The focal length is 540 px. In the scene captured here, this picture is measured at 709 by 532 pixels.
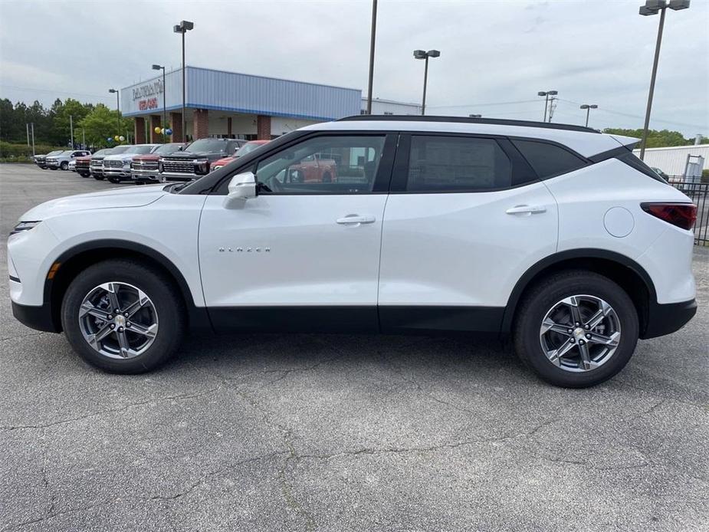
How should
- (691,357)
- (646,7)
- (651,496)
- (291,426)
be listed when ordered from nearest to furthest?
(651,496), (291,426), (691,357), (646,7)

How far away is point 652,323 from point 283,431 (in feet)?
8.41

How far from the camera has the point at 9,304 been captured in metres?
5.42

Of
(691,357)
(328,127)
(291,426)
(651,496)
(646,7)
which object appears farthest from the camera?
(646,7)

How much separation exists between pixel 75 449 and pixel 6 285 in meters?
4.12

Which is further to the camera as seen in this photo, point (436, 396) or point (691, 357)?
point (691, 357)

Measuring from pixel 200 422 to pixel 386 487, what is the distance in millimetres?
1219

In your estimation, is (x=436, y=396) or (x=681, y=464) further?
(x=436, y=396)

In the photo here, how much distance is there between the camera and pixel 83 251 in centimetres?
367

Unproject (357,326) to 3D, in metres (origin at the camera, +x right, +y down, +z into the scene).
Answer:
(0.02, 0.42, 3.75)

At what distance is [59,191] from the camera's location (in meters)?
20.0

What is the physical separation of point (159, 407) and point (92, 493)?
2.87 ft

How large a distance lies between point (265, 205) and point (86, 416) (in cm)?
169

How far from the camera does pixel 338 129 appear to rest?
3.76 meters

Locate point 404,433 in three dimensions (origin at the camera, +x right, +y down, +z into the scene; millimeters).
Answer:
(287, 966, 3143)

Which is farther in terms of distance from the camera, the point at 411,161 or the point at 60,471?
the point at 411,161

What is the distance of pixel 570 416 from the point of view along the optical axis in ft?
11.1

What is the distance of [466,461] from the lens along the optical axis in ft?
9.43

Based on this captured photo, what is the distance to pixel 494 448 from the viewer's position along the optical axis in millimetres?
3016

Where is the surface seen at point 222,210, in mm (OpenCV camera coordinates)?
(-877, -370, 3625)

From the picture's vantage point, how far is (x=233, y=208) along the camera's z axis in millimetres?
3617

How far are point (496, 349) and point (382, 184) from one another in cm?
184

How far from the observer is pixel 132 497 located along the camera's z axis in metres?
2.51
